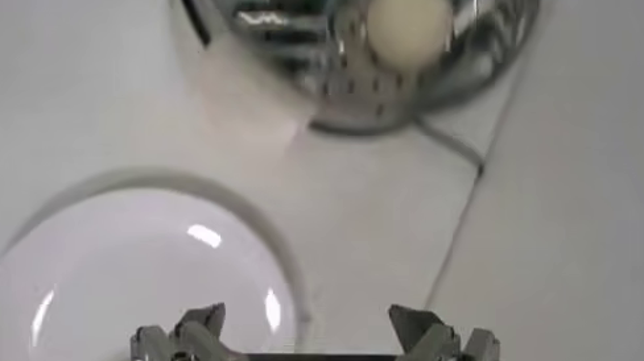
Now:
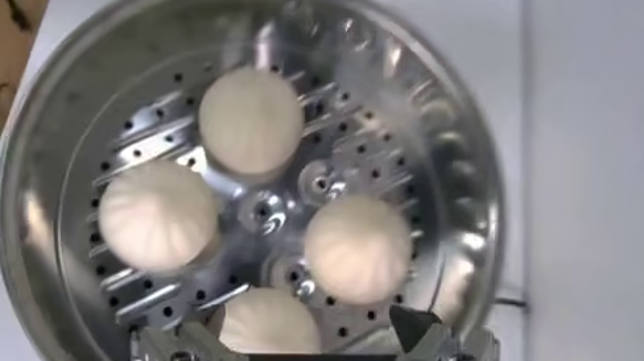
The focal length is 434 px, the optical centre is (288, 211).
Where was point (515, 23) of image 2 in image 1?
out of view
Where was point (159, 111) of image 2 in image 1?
out of view
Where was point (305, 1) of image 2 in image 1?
out of view
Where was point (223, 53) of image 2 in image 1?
out of view
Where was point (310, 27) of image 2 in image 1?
out of view
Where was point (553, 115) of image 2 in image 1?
[562, 30]
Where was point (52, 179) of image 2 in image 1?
out of view
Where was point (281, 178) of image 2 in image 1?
out of view
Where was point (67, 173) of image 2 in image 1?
out of view
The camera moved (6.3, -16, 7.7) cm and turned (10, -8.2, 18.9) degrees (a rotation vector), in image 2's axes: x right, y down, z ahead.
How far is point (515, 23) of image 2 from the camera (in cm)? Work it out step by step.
Match in image 1: out of view, so can't triangulate
Depth by eye ~ 59.4 cm
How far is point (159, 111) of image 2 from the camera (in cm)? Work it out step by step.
Match in image 1: out of view, so can't triangulate
Depth by eye ~ 33.2 cm
